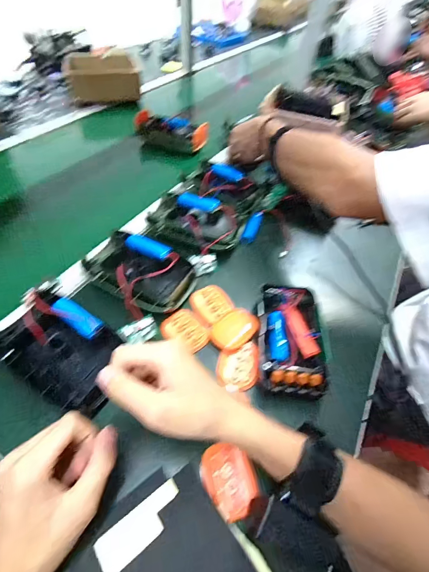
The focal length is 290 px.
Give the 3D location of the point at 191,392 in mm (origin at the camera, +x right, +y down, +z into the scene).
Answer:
(-18, 86, 237)

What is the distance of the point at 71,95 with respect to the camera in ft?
2.83

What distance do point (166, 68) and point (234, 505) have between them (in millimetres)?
1331

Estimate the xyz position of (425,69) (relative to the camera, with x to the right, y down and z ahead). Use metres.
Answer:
(0.820, -0.841, 1.134)

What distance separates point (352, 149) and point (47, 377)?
1.383ft

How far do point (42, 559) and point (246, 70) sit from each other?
2.23 meters

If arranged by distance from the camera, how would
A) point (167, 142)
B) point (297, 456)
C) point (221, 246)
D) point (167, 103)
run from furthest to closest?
point (167, 103), point (167, 142), point (221, 246), point (297, 456)

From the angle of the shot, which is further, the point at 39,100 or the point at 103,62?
the point at 103,62

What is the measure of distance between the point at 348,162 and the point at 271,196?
0.747 ft

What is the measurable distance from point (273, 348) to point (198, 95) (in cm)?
111.8

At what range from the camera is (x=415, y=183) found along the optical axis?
12.71 inches

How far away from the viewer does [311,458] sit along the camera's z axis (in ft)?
0.80

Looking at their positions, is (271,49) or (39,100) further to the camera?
(271,49)

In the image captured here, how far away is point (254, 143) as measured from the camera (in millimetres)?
539

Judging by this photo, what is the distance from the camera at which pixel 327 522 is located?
0.843 ft

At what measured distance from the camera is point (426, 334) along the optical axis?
54.1cm

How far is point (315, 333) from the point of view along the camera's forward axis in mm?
357

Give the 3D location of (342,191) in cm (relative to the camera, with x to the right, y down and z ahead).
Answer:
(15.0, -11.1, 34.3)

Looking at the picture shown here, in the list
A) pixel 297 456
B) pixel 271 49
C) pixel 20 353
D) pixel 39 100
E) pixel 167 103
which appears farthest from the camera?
pixel 271 49

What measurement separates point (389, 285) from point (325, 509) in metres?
0.30

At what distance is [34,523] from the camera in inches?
7.99

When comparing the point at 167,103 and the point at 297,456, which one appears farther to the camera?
the point at 167,103

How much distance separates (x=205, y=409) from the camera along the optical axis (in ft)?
0.78
